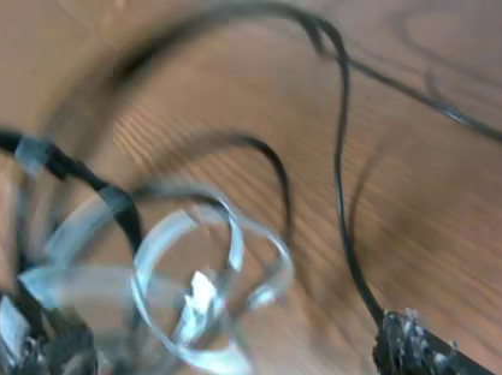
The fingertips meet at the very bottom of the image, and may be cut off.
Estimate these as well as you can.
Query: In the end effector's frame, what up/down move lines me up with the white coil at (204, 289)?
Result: 127 mm down
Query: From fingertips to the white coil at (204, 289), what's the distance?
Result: around 244 mm
